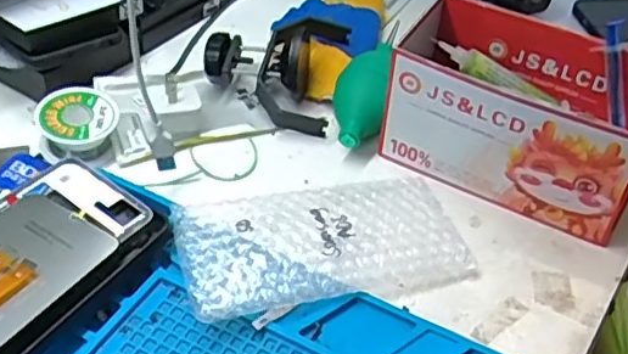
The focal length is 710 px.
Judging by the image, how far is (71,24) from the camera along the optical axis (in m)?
0.51

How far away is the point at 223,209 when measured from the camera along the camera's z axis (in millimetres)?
456

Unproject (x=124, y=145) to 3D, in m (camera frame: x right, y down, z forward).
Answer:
(-0.137, -0.023, 0.520)

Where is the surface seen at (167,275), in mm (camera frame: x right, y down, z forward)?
(-87, 59, 428)

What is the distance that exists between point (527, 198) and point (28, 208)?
31.6 centimetres

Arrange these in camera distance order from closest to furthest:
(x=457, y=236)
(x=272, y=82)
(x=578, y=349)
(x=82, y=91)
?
(x=578, y=349) < (x=457, y=236) < (x=82, y=91) < (x=272, y=82)

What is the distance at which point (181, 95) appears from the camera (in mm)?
517

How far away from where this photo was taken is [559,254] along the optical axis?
1.513 ft

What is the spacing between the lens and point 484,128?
1.486 feet

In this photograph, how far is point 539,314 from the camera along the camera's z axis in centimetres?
42.4

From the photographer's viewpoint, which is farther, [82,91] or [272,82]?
[272,82]

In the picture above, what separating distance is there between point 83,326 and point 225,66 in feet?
0.80

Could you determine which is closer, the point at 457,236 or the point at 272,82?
the point at 457,236

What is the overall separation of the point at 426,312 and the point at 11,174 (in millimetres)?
289

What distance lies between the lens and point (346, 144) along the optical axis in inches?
20.22

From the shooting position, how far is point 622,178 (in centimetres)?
42.3

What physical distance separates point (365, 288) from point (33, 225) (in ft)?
0.65

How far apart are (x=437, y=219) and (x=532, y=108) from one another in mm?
98

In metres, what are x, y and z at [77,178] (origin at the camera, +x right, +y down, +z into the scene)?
(-0.147, 0.001, 0.447)

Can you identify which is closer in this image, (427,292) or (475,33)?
(427,292)

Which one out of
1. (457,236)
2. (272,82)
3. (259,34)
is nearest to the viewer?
(457,236)

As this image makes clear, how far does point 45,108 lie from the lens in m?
0.50

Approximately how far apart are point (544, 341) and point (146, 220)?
0.804 ft
